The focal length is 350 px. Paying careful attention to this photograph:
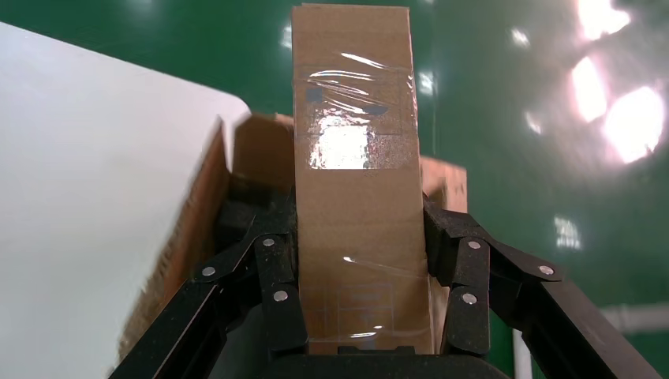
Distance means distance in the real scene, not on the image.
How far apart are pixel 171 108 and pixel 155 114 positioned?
0.029 m

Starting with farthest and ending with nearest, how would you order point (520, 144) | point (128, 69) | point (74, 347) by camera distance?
point (520, 144), point (128, 69), point (74, 347)

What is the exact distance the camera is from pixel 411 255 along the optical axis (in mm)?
140

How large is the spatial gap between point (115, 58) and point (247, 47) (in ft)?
0.748

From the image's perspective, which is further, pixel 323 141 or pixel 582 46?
pixel 582 46

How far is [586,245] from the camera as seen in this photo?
759 mm

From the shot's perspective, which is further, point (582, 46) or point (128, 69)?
point (582, 46)

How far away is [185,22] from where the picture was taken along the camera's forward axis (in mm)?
651

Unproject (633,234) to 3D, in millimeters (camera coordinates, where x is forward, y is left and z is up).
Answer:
(799, -697, -98)

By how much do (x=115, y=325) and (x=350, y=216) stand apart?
0.469 metres

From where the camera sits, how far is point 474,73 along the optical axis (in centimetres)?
80.3

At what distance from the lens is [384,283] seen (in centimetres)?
13.8

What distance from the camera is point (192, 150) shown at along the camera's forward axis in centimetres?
56.7

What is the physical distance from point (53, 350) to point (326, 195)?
50.1 centimetres

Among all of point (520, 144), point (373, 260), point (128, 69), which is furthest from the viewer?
point (520, 144)

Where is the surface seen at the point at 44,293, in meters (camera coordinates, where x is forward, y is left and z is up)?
(0.450, 0.386, -0.132)

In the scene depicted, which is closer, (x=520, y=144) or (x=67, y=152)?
(x=67, y=152)

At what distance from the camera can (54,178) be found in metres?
0.502

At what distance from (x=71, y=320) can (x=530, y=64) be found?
106.2cm

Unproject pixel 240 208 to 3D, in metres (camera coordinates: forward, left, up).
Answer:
(0.516, 0.145, -0.023)

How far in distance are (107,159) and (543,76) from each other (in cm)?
97.4

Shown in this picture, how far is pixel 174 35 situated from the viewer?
2.087ft

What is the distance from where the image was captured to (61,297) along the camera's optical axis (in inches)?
17.85
